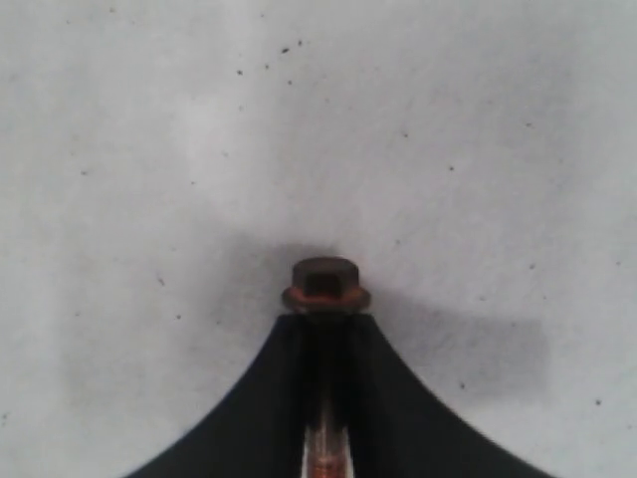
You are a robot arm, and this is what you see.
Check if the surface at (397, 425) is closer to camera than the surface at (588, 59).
yes
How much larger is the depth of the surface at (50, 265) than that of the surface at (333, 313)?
25 millimeters
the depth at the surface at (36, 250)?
131 millimeters
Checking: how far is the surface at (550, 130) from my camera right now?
128 millimeters
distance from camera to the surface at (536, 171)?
129 millimeters
